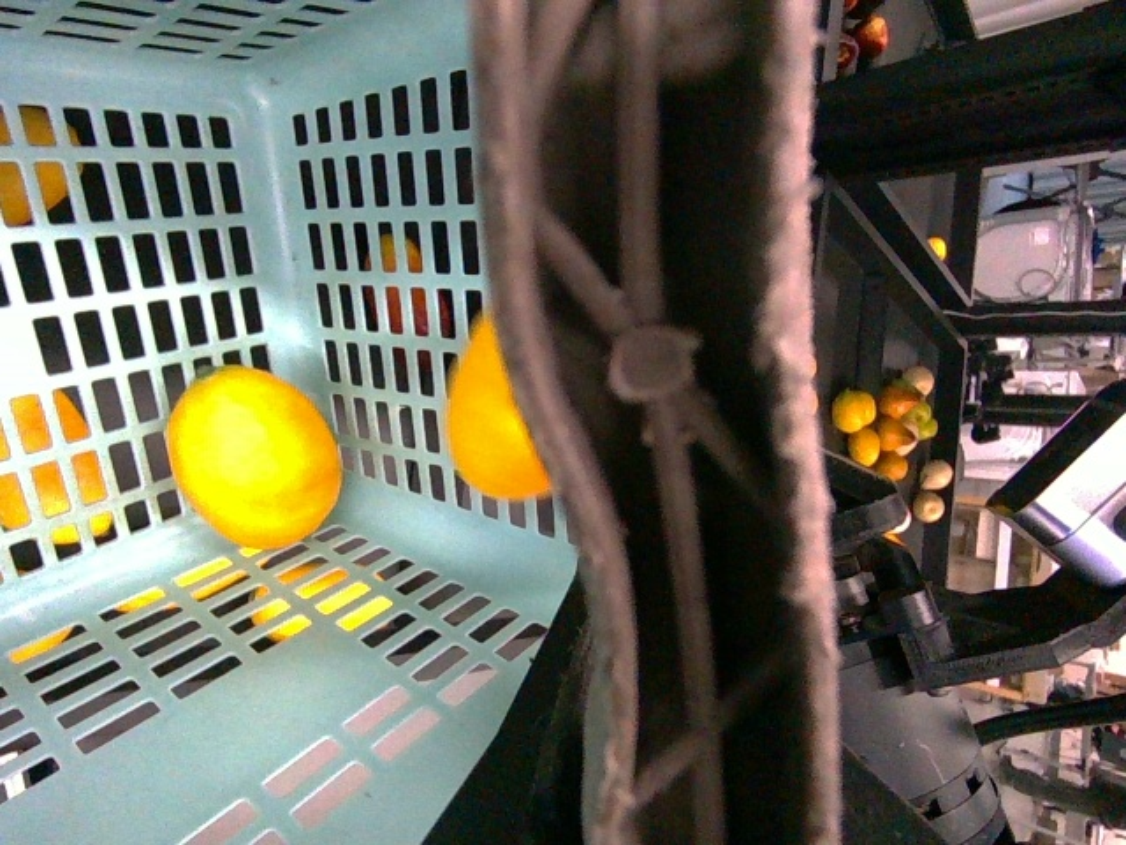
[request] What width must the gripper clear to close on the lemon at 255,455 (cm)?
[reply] Around 8.0 cm
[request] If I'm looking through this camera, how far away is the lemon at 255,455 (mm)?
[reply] Around 290 mm
